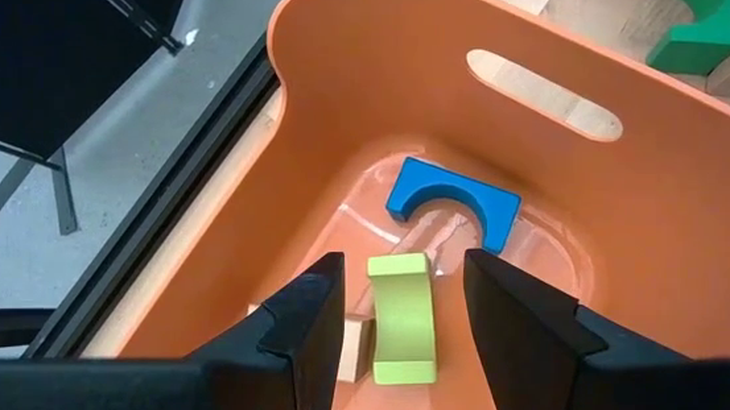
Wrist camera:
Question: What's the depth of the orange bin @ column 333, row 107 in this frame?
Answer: It's 20.4 centimetres away.

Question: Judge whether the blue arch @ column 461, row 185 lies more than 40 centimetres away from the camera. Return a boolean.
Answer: False

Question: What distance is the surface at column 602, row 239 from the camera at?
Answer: About 20.4 centimetres from the camera.

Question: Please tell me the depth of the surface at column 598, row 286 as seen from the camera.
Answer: Looks like 21.1 centimetres.

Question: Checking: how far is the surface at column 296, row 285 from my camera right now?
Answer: About 8.5 centimetres.

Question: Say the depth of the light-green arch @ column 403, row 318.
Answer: Somewhere near 21.3 centimetres.

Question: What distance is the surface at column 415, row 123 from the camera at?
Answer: About 22.9 centimetres from the camera.

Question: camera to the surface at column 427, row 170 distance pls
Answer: It's 21.3 centimetres away.

